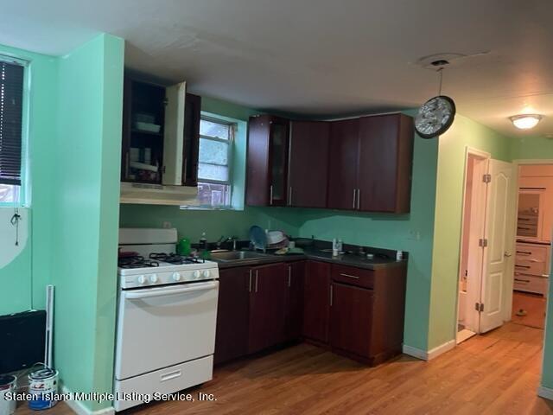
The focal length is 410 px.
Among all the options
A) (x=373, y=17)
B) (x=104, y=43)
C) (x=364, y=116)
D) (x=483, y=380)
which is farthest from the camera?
(x=364, y=116)

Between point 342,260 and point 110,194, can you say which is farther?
point 342,260

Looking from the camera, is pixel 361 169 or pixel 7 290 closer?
pixel 7 290

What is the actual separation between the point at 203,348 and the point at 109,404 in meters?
0.71

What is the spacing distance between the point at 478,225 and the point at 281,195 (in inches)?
92.5

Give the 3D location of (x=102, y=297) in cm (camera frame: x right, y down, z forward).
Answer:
(-106, 55, 248)

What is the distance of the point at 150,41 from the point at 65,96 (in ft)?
2.72

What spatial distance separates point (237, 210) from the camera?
14.0 ft

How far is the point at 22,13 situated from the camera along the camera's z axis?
7.06 feet

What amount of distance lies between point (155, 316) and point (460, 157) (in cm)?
326

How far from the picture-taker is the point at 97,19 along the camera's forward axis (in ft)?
7.21

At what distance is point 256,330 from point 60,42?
8.72 feet

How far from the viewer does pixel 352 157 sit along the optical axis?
13.4ft

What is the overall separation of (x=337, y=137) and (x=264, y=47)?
1.86 meters

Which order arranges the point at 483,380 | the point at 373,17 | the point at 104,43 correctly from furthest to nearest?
1. the point at 483,380
2. the point at 104,43
3. the point at 373,17

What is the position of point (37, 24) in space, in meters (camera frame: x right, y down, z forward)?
(-1.35, -1.04, 2.30)

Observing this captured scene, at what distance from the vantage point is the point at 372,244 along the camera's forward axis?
14.0 ft

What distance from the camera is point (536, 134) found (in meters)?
4.83

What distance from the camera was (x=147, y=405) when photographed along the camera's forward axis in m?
2.76

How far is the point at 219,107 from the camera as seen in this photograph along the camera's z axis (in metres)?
4.00

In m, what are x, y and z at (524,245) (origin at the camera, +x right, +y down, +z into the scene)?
(4.35, 0.68, 7.14)

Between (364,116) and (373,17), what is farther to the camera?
(364,116)

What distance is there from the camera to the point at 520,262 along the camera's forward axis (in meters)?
7.08
